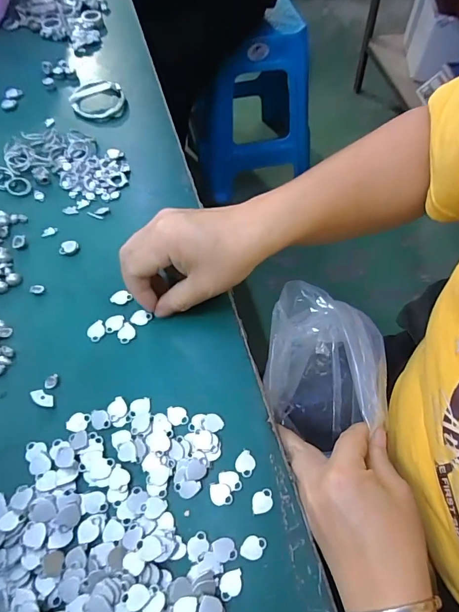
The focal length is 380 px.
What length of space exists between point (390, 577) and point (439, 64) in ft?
4.799

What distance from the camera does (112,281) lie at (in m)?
0.356

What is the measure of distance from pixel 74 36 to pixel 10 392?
1.573 ft

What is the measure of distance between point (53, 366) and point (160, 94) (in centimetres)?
35.5

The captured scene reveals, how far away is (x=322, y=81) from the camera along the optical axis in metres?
1.503

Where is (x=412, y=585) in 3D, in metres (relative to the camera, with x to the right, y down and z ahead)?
(0.099, 0.152, 0.183)

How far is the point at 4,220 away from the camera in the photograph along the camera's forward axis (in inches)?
15.66

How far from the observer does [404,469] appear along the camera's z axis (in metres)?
0.272

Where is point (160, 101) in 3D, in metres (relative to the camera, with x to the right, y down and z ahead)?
(-0.074, -0.239, 0.493)

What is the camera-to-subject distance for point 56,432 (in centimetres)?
28.9

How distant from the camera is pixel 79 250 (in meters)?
0.377

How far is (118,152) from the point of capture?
0.439m

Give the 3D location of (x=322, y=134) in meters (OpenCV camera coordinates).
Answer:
(0.394, -0.681, 1.558)

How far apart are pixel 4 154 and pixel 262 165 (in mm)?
976

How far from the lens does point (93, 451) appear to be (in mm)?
278

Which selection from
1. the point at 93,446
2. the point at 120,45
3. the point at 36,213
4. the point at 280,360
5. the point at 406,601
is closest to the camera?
the point at 406,601

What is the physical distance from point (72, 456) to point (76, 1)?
2.044 ft

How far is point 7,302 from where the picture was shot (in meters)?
0.352

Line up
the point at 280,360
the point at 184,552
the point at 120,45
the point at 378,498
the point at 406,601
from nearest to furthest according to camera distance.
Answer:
1. the point at 406,601
2. the point at 378,498
3. the point at 184,552
4. the point at 280,360
5. the point at 120,45

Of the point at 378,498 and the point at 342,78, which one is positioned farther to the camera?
the point at 342,78

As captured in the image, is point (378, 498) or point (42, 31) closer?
point (378, 498)

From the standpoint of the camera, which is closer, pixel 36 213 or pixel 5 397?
pixel 5 397

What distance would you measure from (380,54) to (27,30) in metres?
1.254
